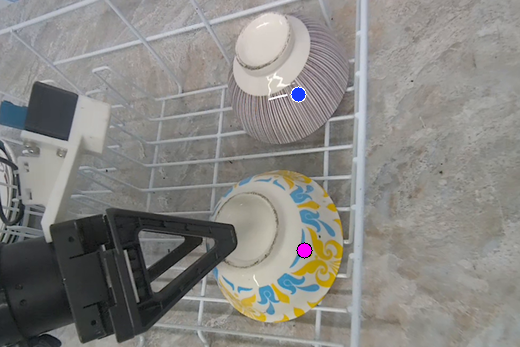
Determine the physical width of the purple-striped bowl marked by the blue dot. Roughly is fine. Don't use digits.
ten centimetres
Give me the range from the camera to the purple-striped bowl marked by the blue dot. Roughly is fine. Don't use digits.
twenty-eight centimetres
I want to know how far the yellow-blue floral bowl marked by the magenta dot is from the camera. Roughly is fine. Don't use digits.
twenty-four centimetres
